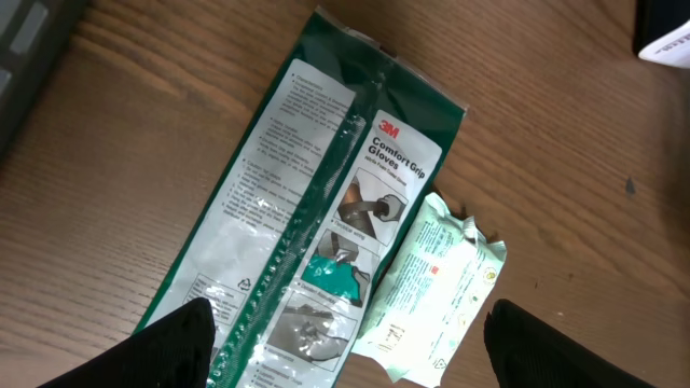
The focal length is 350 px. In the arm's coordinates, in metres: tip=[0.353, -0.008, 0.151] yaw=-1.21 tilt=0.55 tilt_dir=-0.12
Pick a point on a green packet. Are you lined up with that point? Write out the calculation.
Green packet: at (286, 254)
Where the gripper would land: (286, 248)
Gap right in the picture ≈ 0.000 m
Gap up in the picture ≈ -0.004 m
Picture right, in the arm's axes = (cos(yaw), sin(yaw)) = (cos(-1.21), sin(-1.21)) = (0.353, -0.936)
Picture up, in the arm's axes = (-sin(yaw), cos(yaw)) = (0.936, 0.353)
Move = gap right × picture right + gap up × picture up = 0.000 × (0.353, -0.936) + (-0.004) × (0.936, 0.353) = (-0.004, -0.001) m
Goal = tip + move = (0.353, -0.008) + (-0.004, -0.001) = (0.349, -0.009) m
Distance to move = √((-0.004)² + (-0.001)²) = 0.004 m
Lined up (within 0.02 m)? 0.004 < 0.02, so yes
